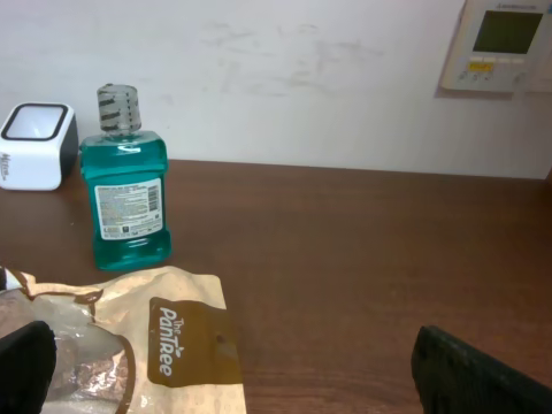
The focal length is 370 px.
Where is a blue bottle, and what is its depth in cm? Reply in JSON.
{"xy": [124, 162], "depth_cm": 31.9}
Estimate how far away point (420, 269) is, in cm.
40.4
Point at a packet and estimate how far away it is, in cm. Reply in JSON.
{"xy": [145, 334], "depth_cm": 27.1}
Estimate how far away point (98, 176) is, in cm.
31.9
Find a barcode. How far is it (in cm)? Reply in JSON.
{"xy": [155, 188], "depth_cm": 34.5}
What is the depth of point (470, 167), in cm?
65.1
